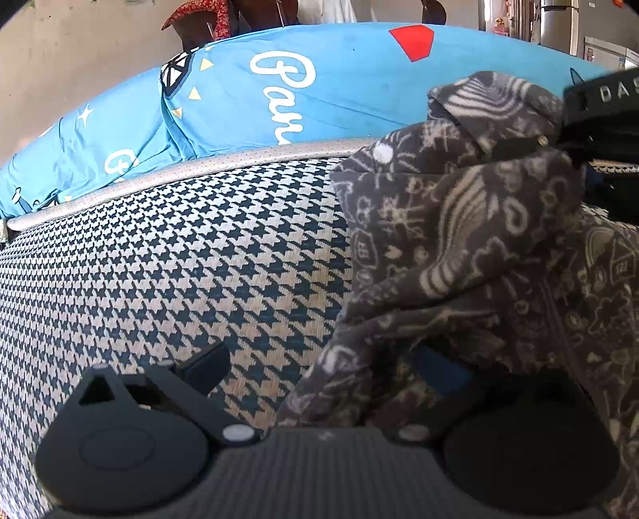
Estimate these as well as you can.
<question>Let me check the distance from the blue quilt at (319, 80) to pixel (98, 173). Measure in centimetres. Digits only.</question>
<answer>38.9</answer>
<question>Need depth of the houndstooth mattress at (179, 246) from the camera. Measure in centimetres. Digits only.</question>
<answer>26.7</answer>
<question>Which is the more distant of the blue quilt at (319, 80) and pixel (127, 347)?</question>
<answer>blue quilt at (319, 80)</answer>
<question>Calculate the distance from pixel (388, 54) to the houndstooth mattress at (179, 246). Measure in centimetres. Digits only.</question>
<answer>32.8</answer>
